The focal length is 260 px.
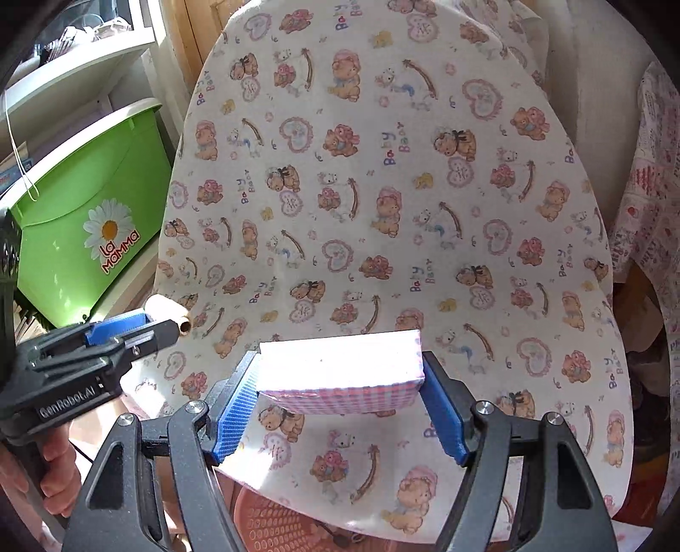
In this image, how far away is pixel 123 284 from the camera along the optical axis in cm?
34.1

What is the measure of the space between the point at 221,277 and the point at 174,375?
0.459 ft

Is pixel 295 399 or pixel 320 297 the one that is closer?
pixel 295 399

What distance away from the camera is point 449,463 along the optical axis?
126 millimetres

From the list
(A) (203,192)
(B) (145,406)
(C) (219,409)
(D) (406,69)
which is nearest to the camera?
(C) (219,409)

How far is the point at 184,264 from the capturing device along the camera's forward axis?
1.108ft

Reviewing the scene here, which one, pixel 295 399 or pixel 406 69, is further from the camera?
pixel 406 69

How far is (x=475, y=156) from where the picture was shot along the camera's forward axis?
0.182m

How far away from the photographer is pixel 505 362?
164mm

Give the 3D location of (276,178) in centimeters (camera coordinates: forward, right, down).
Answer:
(24.3, -6.5, -10.8)

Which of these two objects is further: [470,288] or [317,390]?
[470,288]

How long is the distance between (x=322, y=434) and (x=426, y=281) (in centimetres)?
16.4

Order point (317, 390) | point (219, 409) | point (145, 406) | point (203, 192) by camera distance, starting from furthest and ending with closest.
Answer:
1. point (203, 192)
2. point (145, 406)
3. point (317, 390)
4. point (219, 409)

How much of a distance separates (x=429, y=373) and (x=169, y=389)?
0.803ft

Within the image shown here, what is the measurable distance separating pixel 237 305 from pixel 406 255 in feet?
0.610

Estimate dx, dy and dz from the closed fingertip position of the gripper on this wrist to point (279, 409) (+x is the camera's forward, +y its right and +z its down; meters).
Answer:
(0.049, -0.047, 0.057)

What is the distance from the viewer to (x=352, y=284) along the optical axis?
0.835 feet

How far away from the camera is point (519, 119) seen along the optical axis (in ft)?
0.461

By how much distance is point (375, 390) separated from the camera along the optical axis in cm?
9.6

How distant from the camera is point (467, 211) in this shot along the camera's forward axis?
21.5 cm

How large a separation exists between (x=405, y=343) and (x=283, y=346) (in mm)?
51

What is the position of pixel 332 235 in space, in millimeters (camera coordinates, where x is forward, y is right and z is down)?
(266, -8, -52)

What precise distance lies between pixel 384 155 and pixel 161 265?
0.345m

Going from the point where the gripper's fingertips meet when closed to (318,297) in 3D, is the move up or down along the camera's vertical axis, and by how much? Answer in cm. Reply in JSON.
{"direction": "up", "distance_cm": 2.6}

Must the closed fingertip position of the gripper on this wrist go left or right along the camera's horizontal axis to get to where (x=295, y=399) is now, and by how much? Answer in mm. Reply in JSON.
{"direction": "left", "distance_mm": 20}

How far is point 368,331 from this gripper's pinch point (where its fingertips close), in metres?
0.088

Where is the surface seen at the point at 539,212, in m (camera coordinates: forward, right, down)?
(0.189, 0.192, -0.071)
